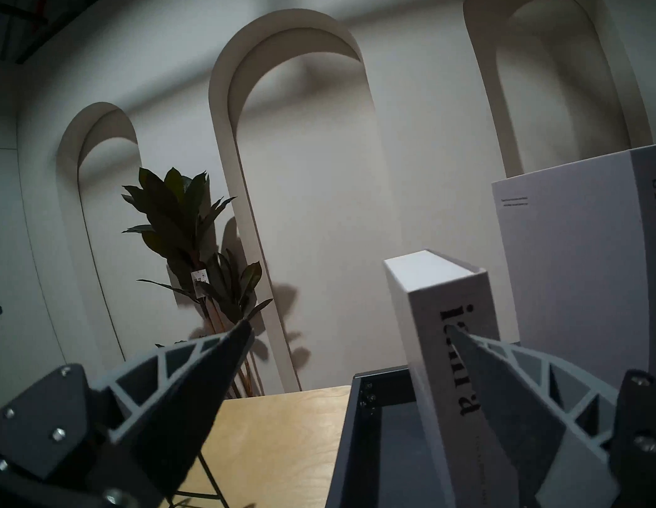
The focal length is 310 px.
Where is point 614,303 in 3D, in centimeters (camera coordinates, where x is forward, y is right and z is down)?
(15.7, 17.9, 3.2)

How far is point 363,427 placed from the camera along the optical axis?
34.4 cm

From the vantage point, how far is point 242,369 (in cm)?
161.2

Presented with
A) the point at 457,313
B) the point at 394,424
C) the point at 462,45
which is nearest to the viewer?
the point at 457,313

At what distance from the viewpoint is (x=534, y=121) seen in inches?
52.75

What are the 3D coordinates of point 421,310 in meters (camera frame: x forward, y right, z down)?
(0.159, 0.050, 0.031)

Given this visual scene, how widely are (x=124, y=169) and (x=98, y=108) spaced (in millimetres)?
429

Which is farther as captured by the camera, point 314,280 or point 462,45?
point 314,280

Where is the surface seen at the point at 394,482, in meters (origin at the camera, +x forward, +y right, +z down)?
(0.282, 0.065, 0.233)

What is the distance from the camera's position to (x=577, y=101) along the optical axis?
50.01 inches

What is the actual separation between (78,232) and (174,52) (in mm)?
1375

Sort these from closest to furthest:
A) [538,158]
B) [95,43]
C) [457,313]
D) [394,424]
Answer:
[457,313]
[394,424]
[538,158]
[95,43]

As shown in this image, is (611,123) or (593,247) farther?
(611,123)

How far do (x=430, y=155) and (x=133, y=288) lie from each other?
200.2 cm

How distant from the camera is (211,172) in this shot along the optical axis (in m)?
1.538

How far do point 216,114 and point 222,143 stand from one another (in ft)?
0.512

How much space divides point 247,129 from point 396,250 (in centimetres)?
106.4

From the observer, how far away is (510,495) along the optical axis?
0.174 meters

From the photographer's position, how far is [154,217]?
126.5cm

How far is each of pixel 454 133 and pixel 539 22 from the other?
0.870m

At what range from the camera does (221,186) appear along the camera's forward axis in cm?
153.6

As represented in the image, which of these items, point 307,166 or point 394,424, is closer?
point 394,424

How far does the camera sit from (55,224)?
1.856m
